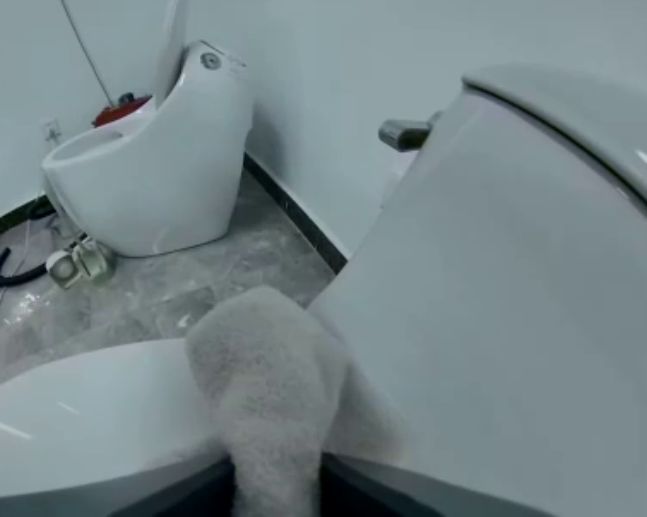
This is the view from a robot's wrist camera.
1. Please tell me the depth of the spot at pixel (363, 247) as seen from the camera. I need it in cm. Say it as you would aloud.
twenty-one centimetres
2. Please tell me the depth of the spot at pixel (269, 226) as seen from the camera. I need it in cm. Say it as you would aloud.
one hundred two centimetres
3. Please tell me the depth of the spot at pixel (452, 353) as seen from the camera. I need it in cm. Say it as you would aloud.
fifteen centimetres
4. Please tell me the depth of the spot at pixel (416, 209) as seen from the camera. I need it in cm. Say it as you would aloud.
seventeen centimetres
